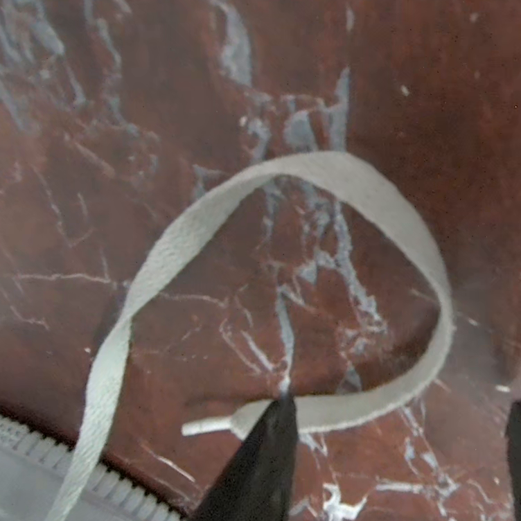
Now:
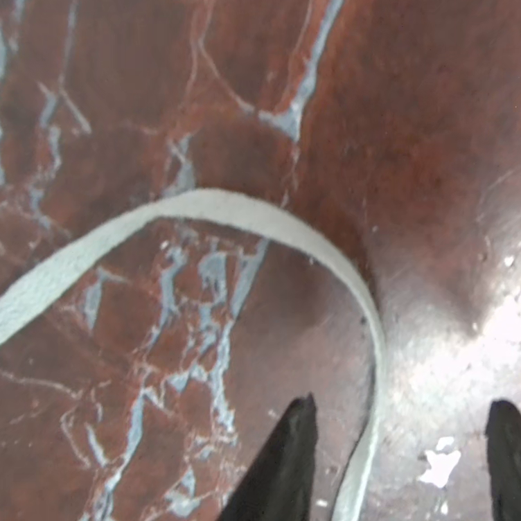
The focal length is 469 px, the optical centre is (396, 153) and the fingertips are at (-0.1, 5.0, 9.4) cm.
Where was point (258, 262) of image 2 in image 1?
[344, 110]
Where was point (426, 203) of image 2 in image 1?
out of view
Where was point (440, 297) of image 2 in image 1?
out of view
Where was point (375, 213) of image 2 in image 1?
out of view
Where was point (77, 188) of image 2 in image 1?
[144, 81]
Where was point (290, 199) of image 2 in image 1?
[355, 14]
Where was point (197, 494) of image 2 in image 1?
[366, 389]
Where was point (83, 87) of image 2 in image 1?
out of view
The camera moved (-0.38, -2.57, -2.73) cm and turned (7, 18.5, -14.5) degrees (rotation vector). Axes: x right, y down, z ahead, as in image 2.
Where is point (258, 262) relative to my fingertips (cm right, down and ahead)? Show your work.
Same point in image 1: (344, 110)
Lens distortion: small
With the camera's turn undone = (344, 110) rotated by (-7, -18.5, 14.5) degrees = (188, 133)
Parallax in y = 133 - 262 = -129 px
Pixels from centre = 133 - 153 = -20 px
Depth = (focal length * move down - pixels from centre * move ahead) / parallax = (469 * (-2.57) - (-20) * (-2.73)) / (-129) = (-1205.33 - 54.6) / (-129) = -1259.93 / (-129) = 9.8 cm
Right of the camera ≈ -2.9 cm
Down from the camera ≈ 2.1 cm
Offset = (right, down, depth) - fingertips = (-2.9, 2.1, 9.8) - (-0.1, 5.0, 9.4) = (-2.8, -2.9, 0.4) cm
Between the fingers? no
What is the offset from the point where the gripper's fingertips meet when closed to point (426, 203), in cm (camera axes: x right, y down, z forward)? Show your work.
Same point in image 1: out of view, so can't triangulate
Estimated depth ≈ 10.1 cm
Right of the camera = (x - centre x) * depth / focal length = (426 - 396) * 10.1 / 469 = 0.6 cm
Down from the camera = (y - centre y) * depth / focal length = (203 - 153) * 10.1 / 469 = 1.1 cm
Offset = (right, down, depth) - fingertips = (0.6, 1.1, 10.1) - (-0.1, 5.0, 9.4) = (0.7, -3.9, 0.7) cm
Between the fingers? no
